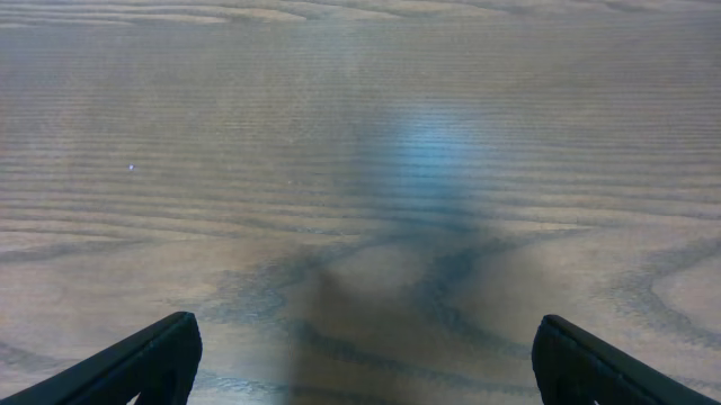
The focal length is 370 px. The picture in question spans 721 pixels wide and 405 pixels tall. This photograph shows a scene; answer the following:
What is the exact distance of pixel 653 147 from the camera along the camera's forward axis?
0.229m

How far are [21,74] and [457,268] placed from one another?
33.2 cm

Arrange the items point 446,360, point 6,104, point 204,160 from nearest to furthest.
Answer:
point 446,360 → point 204,160 → point 6,104

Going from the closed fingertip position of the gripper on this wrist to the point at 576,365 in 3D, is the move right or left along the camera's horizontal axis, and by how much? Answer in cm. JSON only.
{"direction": "right", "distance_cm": 4.6}

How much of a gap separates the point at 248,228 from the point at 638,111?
0.262m

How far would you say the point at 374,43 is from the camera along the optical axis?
270 mm

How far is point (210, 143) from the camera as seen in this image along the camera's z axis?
234mm

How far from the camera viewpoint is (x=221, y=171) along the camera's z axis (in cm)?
22.5

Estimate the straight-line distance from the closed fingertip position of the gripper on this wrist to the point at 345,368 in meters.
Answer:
0.094

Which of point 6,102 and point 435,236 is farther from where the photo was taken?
point 6,102

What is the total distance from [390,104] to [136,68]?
0.187 meters

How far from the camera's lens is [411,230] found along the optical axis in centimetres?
20.7

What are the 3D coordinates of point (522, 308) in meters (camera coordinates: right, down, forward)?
(0.082, 0.055, 0.188)

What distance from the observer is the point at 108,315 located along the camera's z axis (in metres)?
0.189

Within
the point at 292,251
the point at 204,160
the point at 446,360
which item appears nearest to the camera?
the point at 446,360

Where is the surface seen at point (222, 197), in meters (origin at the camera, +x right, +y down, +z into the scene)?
(-0.084, -0.003, 0.218)

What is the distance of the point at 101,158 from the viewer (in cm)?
23.1

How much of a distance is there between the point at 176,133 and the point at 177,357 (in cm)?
18.8

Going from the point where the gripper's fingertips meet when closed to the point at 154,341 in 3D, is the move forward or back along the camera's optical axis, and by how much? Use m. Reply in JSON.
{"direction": "back", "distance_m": 0.017}

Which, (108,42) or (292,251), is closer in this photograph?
(292,251)

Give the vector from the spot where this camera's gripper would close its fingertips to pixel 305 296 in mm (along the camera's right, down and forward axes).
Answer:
(-29, 15, 97)

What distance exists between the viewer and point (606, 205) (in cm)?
21.2

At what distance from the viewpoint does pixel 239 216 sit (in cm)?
21.2

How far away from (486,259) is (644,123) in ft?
0.489

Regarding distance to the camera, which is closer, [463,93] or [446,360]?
[446,360]

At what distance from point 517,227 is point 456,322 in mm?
65

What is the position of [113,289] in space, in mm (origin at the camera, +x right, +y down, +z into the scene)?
(-135, 47, 195)
